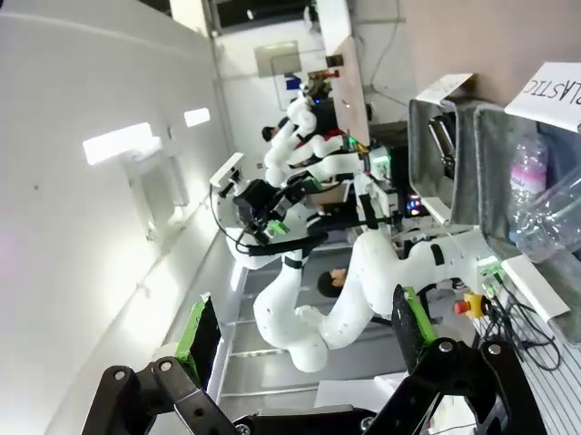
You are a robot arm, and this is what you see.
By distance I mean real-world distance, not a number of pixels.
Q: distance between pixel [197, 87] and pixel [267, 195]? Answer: 4.28 m
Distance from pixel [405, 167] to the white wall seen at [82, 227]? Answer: 1.92 m
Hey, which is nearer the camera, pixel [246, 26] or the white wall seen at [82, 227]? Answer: the white wall seen at [82, 227]
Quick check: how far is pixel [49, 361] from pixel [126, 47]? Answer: 2.61 m
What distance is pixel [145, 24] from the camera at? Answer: 2.82 m
